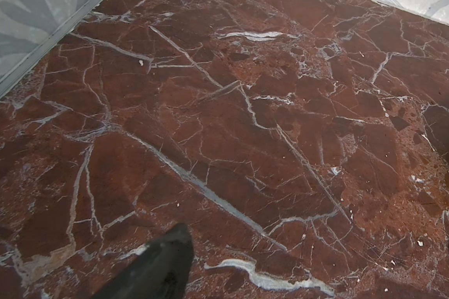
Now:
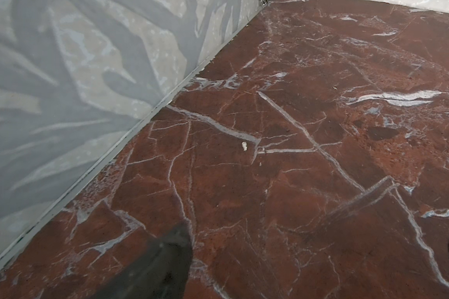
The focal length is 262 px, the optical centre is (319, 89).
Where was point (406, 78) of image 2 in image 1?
[262, 23]
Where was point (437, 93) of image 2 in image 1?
[280, 33]
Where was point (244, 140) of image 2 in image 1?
[141, 59]
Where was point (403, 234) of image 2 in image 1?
[241, 107]
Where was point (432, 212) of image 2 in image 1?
[259, 97]
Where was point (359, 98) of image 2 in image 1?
[227, 34]
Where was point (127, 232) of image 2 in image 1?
[58, 112]
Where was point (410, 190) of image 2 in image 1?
[249, 87]
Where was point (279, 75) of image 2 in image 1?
[167, 14]
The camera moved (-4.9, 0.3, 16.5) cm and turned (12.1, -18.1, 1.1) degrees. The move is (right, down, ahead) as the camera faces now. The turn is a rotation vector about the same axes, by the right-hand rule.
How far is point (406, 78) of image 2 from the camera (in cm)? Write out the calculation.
Match in image 1: (262, 23)
Lens distortion: small
Corrected for the turn = (262, 23) rotated by (-12.1, 18.1, -1.1) degrees = (346, 81)
Disparity in x = 346 − 406 = -60 px
Pixels from centre = 346 − 319 = 27 px
Depth = (focal length × move right − pixels from centre × move ahead) ÷ disparity = (262 × (-4.9) − 27 × 16.5) ÷ (-60) = (-1283.8 − 445.5) ÷ (-60) = -1729.3 ÷ (-60) = 28.8 cm
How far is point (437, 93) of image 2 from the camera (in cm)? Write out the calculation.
Match in image 1: (280, 33)
Lens distortion: small
Corrected for the turn = (280, 33) rotated by (-12.1, 18.1, -1.1) degrees = (363, 89)
Disparity in x = 363 − 437 = -74 px
Pixels from centre = 363 − 319 = 44 px
Depth = (focal length × move right − pixels from centre × move ahead) ÷ disparity = (262 × (-4.9) − 44 × 16.5) ÷ (-74) = (-1283.8 − 726) ÷ (-74) = -2009.8 ÷ (-74) = 27.2 cm
